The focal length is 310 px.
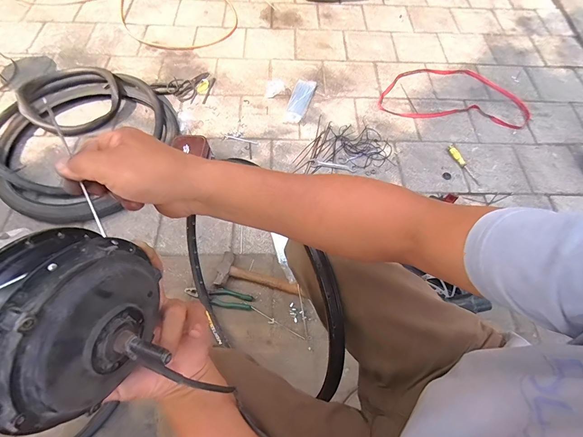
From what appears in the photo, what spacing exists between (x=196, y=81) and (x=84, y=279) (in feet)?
4.196

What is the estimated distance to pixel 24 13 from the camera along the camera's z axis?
1438mm

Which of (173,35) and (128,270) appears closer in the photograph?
(128,270)

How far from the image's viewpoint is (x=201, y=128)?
47.54 inches

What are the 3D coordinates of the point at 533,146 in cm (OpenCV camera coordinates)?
(97.3, -29.1, 123.7)

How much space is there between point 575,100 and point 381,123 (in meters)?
0.884

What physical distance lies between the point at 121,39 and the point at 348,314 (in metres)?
1.592

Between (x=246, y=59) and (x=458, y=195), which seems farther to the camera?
(x=246, y=59)

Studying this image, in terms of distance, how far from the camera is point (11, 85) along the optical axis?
1.251 metres

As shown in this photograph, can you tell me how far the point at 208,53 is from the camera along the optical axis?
4.613ft

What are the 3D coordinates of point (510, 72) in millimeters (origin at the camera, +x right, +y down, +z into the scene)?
(1029, -684, 1446)

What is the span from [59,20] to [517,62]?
85.15 inches

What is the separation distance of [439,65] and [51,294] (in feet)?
5.445

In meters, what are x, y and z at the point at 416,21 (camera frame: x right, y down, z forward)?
(0.612, -0.964, 1.510)

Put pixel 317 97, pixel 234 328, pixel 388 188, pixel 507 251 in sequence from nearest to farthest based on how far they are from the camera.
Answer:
pixel 507 251, pixel 388 188, pixel 234 328, pixel 317 97

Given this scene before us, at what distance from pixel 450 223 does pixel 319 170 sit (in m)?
0.881

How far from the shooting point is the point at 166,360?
9.41 inches

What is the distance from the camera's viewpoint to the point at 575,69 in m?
1.384

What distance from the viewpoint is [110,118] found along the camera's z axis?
118.0 centimetres

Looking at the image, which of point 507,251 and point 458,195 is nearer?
point 507,251

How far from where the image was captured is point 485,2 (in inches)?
59.80

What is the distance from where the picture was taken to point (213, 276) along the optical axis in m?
0.926

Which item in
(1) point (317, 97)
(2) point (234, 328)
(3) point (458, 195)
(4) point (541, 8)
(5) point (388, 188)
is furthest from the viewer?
(4) point (541, 8)
